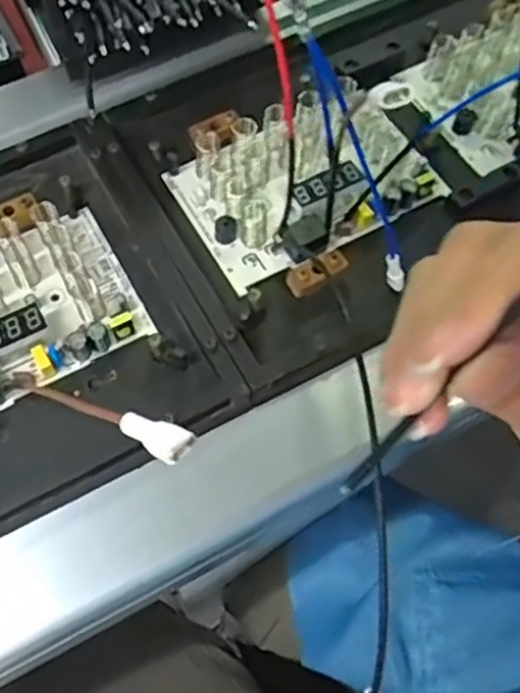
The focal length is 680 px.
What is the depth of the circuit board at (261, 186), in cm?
37.0
